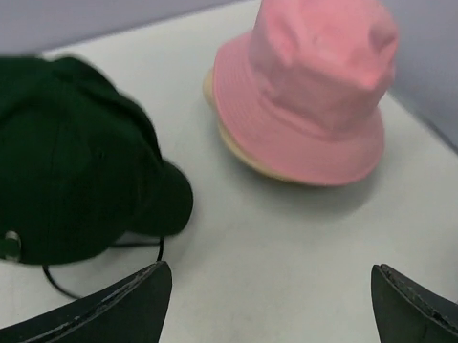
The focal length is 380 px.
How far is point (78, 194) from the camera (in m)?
0.27
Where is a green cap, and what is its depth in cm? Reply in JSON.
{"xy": [75, 174], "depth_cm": 26.7}
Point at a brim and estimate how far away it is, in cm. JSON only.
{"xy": [166, 215], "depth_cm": 41.5}
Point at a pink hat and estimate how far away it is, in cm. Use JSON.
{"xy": [300, 83], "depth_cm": 38.9}
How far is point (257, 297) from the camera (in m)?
0.48
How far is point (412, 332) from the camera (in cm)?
10.3
